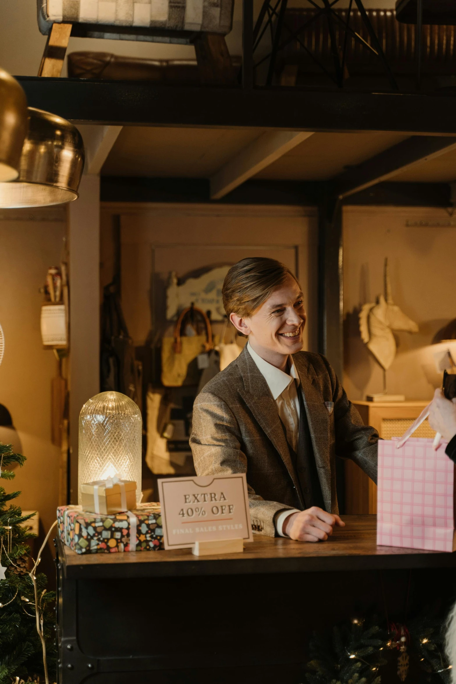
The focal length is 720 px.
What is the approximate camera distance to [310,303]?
5.39 meters

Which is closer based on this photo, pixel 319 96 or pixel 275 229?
pixel 319 96

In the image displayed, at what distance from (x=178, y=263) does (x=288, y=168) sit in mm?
1018

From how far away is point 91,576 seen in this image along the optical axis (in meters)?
1.61

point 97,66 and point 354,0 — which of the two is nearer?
point 97,66

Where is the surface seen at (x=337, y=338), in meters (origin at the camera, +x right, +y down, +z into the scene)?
(0.80, -0.03, 5.27)

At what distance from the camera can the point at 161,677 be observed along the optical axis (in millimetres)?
1765

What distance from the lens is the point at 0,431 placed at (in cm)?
502

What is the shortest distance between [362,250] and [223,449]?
3690 millimetres

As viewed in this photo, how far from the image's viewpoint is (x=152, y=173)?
5.09m

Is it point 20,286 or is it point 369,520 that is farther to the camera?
point 20,286

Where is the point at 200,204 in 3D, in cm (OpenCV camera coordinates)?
(-20, -99, 525)

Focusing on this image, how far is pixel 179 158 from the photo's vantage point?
15.3 feet

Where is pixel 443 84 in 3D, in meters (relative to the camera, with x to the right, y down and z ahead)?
(1.39, -1.67, 4.70)

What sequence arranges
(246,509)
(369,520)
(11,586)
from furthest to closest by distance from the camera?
(11,586), (369,520), (246,509)

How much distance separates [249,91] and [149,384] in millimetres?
2535

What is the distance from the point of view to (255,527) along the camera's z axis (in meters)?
1.91

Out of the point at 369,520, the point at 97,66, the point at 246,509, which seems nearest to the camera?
the point at 246,509

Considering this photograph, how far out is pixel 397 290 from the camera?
17.8ft

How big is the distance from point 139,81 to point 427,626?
7.65ft

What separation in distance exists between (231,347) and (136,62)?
2.06 metres

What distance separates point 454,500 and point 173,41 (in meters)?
2.59

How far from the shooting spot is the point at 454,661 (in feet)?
5.30
